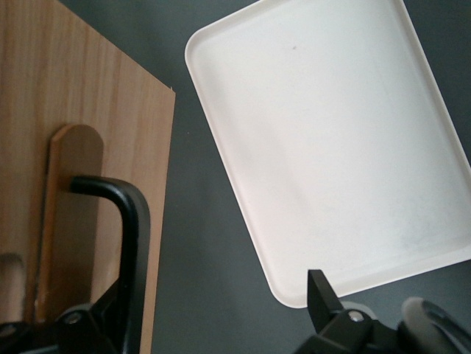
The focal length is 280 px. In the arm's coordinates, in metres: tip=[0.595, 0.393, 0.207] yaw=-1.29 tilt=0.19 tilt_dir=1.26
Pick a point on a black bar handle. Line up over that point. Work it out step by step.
Black bar handle: pixel (136, 243)
Going straight down, the gripper lands at: (259, 213)
Gap right in the picture: about -0.022 m
Gap up in the picture: about 0.029 m, after correcting for the viewing angle (in raw pixels, the point is below the landing spot)
Picture right, in the arm's axes = (cos(yaw), sin(yaw)) = (cos(-1.29), sin(-1.29)) = (0.277, -0.961)
Picture up, in the arm's axes = (-sin(yaw), cos(yaw)) = (0.961, 0.277)
Move = gap right * picture right + gap up * picture up = -0.022 * (0.277, -0.961) + 0.029 * (0.961, 0.277) = (0.022, 0.029) m
Goal = tip + move = (0.595, 0.393) + (0.022, 0.029) = (0.617, 0.422) m
Distance to move = sqrt(0.022^2 + 0.029^2) = 0.036 m
Lined up before moving (within 0.02 m)? 0.036 >= 0.02, so no
